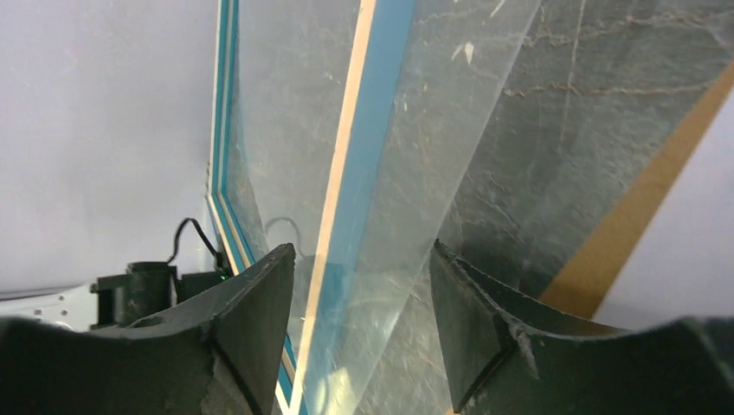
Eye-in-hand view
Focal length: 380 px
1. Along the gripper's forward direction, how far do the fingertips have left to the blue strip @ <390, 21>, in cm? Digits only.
9.0
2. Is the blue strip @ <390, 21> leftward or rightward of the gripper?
right
